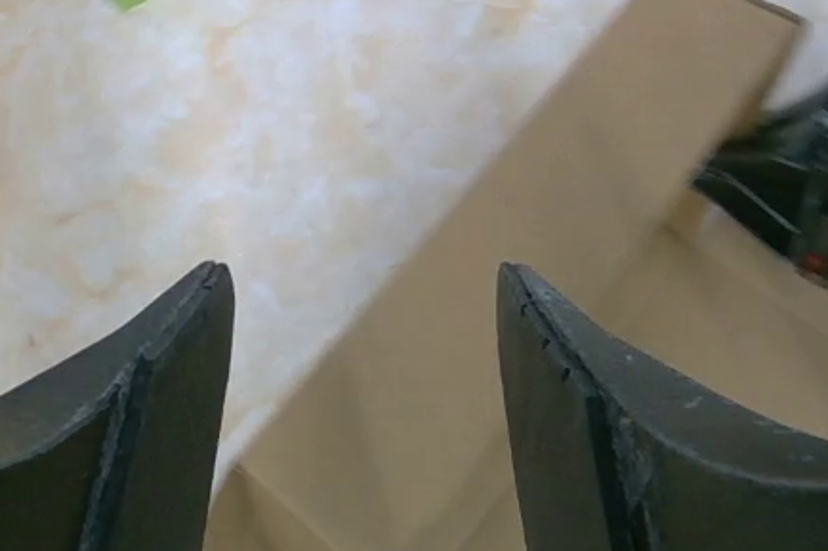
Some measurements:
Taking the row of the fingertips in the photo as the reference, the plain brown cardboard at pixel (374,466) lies below it.
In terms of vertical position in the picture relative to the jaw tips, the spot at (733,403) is further down.
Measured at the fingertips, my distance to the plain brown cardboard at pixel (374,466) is 4.4 inches.
